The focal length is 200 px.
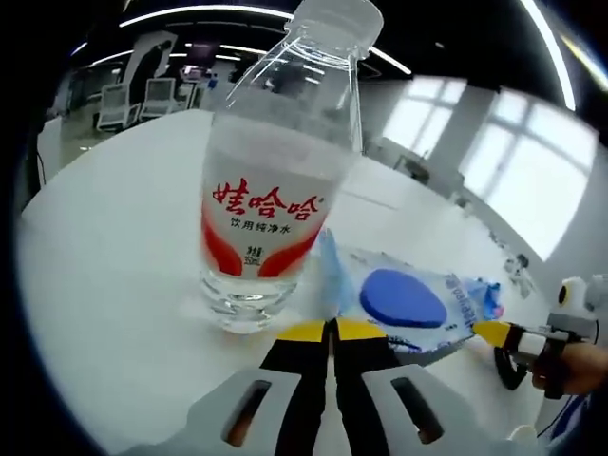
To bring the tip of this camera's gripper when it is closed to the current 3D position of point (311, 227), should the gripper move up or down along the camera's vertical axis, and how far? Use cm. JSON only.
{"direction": "up", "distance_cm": 5.3}

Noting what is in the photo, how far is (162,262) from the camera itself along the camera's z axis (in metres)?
0.12

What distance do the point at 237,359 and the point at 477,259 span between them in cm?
61.3

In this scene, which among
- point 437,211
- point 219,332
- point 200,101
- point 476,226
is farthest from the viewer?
point 200,101

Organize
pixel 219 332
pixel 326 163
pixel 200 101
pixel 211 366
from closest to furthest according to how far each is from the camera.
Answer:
pixel 326 163 → pixel 211 366 → pixel 219 332 → pixel 200 101

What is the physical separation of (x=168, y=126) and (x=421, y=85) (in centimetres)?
445.7

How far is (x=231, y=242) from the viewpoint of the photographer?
2.56 inches

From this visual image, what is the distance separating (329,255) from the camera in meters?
0.19

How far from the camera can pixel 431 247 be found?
36.6 cm

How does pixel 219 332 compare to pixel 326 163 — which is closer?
pixel 326 163

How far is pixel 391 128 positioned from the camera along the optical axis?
144.03 inches

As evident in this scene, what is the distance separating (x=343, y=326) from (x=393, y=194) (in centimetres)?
53.6

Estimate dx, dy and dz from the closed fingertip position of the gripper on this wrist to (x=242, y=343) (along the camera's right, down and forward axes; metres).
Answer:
(-0.051, 0.020, -0.015)

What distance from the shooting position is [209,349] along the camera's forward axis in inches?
3.75

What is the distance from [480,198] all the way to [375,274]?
2589mm

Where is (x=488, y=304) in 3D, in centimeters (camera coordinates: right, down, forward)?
(29.5, 12.6, 25.8)

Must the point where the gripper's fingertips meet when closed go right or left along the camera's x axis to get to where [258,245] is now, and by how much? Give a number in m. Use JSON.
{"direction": "left", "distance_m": 0.021}

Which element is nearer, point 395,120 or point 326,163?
point 326,163

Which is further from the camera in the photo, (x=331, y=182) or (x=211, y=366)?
(x=211, y=366)

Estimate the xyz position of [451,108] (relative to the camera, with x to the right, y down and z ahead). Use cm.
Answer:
(204.9, -203.3, 231.4)

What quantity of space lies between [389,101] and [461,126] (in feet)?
7.50

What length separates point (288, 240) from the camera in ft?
0.23

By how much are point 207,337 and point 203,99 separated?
211.59 inches

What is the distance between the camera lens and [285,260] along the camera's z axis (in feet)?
0.25

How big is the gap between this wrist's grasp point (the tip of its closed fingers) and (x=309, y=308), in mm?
33

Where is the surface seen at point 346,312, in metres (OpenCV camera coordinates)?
(0.016, 0.058, 0.143)

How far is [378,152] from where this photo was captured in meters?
3.04
